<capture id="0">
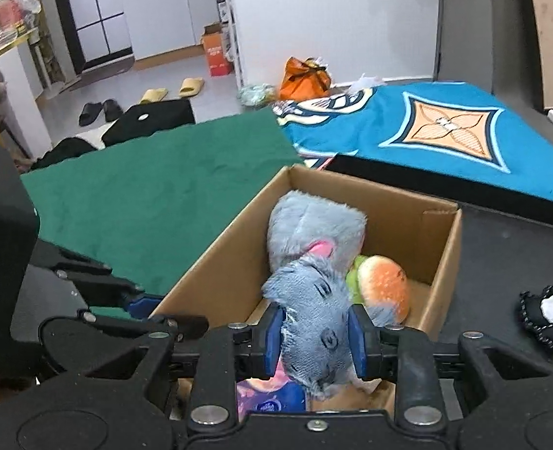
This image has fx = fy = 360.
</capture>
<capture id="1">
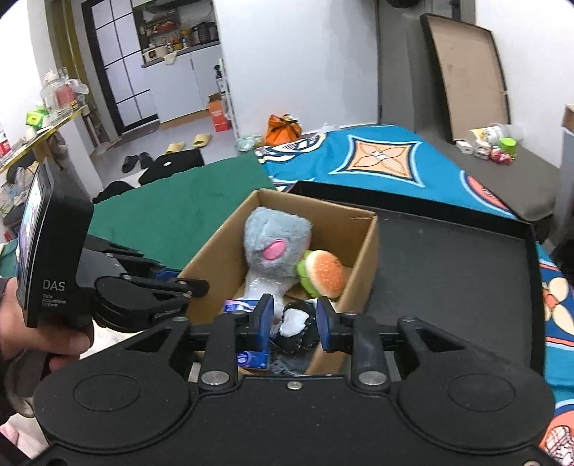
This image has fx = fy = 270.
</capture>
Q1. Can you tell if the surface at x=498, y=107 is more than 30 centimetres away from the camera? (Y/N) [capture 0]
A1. Y.

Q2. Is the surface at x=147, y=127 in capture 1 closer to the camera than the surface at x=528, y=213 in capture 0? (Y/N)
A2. N.

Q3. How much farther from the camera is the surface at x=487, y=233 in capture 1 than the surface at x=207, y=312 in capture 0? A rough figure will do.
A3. 8 centimetres.

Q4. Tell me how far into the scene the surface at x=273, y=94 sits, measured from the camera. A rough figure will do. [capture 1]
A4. 138 centimetres.

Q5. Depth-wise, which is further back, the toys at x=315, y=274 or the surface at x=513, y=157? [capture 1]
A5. The surface at x=513, y=157.

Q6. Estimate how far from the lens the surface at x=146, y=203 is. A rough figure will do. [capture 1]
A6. 55 centimetres.

